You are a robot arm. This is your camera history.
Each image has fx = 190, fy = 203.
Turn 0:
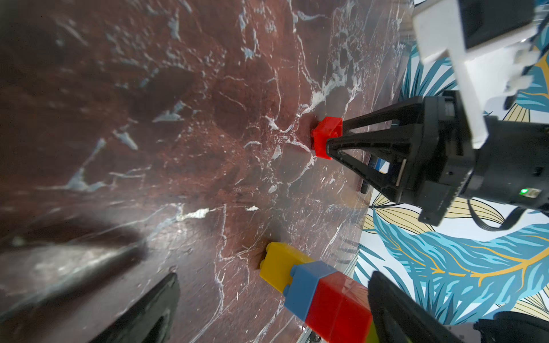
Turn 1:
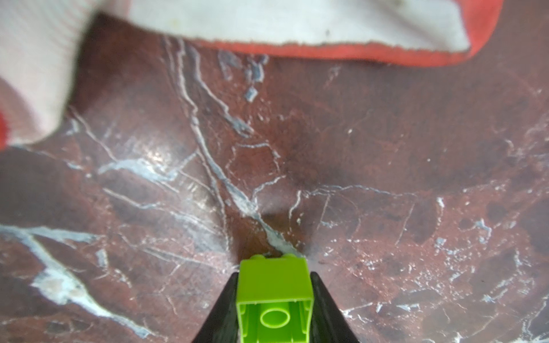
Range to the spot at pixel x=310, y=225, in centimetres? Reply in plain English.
It's 9.4 centimetres away.

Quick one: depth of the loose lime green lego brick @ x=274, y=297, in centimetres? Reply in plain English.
About 7.6 centimetres.

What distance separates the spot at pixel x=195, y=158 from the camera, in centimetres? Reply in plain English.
Close to 7.5 centimetres.

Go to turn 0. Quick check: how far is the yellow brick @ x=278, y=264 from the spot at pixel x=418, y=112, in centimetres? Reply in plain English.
I get 18.2 centimetres.

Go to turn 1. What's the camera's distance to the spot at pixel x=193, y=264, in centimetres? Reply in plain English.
Close to 9.8 centimetres.

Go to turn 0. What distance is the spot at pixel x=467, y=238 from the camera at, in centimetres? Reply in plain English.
It's 57.7 centimetres away.

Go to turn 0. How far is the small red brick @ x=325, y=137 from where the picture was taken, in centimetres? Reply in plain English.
It's 19.9 centimetres away.

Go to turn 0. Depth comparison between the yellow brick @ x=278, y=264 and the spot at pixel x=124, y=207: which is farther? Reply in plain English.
My answer is the yellow brick @ x=278, y=264.

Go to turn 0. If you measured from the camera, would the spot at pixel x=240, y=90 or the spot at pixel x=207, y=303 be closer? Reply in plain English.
That would be the spot at pixel x=240, y=90.

